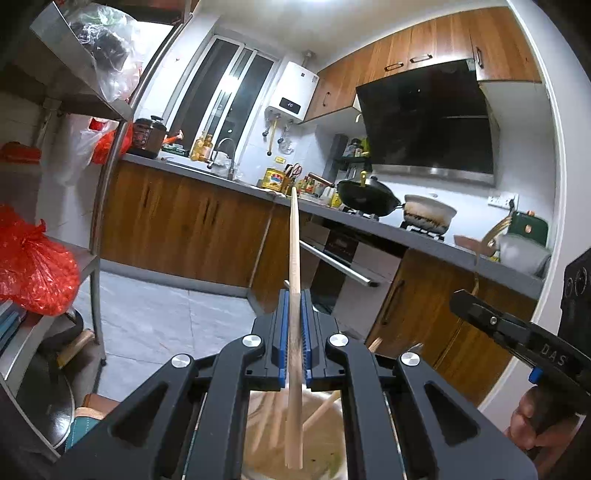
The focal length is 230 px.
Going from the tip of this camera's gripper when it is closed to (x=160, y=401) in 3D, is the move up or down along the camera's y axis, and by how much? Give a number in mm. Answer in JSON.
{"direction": "down", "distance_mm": 17}

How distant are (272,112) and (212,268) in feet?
4.780

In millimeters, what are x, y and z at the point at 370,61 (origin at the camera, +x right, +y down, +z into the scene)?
(552, -1286, 1168)

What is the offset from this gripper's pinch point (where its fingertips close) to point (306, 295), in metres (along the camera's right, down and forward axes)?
(0.007, -0.007, -0.015)

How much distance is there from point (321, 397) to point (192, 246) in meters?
1.414

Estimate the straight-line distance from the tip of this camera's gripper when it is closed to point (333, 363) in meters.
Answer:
0.061

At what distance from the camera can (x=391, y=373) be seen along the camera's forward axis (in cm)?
6.5

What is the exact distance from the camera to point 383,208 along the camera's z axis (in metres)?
1.108

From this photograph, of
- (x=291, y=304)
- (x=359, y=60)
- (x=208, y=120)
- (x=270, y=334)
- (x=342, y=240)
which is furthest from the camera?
(x=208, y=120)

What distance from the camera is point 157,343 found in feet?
2.766

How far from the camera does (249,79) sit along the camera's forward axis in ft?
5.886

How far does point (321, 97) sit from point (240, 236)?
1361 mm

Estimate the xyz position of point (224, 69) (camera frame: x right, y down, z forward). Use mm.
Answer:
(-659, -1662, 1647)

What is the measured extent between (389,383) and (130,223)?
1.512 metres

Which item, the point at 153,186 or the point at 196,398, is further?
the point at 153,186

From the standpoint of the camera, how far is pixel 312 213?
107.0 centimetres

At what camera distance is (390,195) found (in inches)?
42.04

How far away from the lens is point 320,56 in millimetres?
1759

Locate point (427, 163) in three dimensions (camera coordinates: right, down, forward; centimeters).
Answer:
(77.0, -45.0, 108.1)

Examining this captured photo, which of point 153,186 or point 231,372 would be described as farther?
point 153,186

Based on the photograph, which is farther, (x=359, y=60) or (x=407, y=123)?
(x=359, y=60)

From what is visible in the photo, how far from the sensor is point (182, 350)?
88.6 centimetres

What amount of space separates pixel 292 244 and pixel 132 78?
0.492 meters

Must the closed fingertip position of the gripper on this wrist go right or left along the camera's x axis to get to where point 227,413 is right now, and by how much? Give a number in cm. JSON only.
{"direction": "left", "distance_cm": 1.7}

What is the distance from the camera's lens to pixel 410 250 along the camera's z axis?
1.984ft

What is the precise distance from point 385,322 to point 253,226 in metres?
1.105

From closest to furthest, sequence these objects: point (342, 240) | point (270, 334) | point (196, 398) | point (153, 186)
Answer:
1. point (196, 398)
2. point (270, 334)
3. point (342, 240)
4. point (153, 186)
